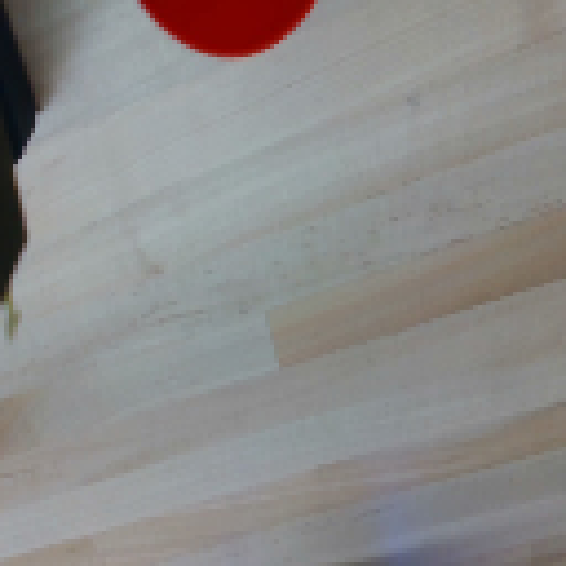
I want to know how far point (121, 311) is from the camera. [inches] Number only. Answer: 12.3
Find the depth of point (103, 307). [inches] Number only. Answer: 12.3
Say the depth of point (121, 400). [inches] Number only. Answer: 13.5
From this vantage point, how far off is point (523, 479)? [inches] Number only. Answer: 14.6
